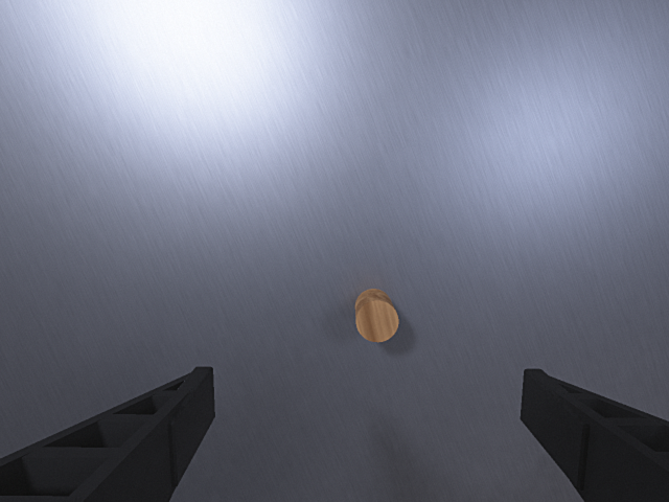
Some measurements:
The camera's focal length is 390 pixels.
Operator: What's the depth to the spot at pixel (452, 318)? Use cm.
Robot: ~26.3 cm.
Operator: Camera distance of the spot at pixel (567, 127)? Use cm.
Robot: ~24.8 cm.
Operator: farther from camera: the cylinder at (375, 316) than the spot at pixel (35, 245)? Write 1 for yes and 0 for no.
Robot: 0
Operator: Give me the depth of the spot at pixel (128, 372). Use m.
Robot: ~0.275 m.
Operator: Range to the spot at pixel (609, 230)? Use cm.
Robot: ~25.4 cm.
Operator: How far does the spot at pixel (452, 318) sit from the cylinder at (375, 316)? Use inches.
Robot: ~2.5 in.
